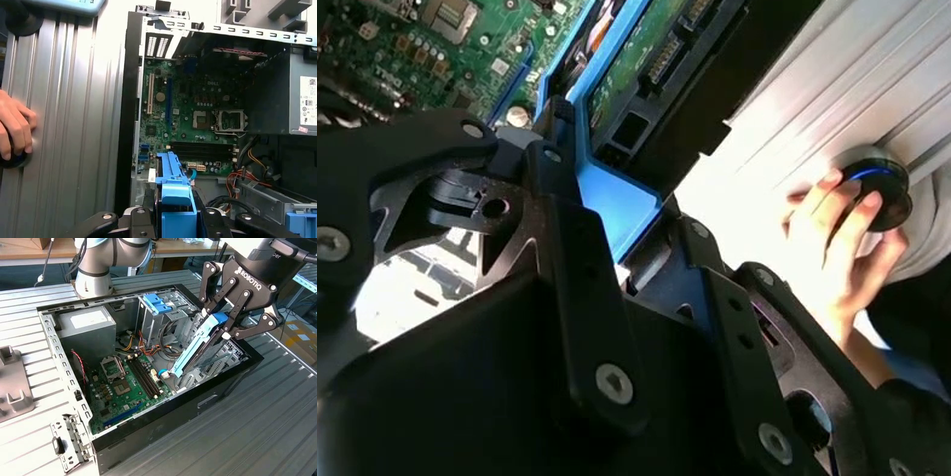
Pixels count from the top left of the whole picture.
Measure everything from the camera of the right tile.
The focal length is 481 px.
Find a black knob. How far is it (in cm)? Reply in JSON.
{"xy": [882, 191], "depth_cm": 39.8}
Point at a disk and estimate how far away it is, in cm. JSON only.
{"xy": [674, 20], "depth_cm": 11.8}
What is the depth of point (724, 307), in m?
0.09
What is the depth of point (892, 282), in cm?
72.4
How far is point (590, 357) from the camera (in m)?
0.07
